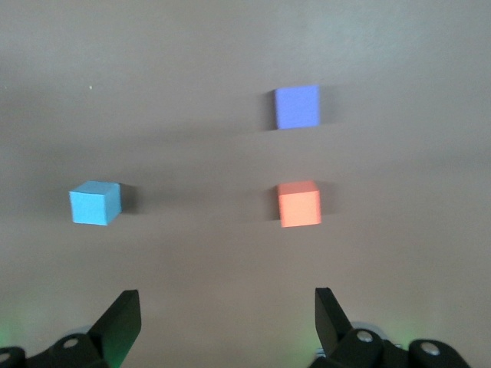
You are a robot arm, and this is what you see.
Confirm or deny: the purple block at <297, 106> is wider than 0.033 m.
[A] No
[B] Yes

B

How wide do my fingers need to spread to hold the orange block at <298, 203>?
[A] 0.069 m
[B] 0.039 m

A

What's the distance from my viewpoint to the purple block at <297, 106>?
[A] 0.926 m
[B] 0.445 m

B

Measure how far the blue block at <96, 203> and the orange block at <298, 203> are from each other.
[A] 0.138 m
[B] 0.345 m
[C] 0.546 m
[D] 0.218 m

B

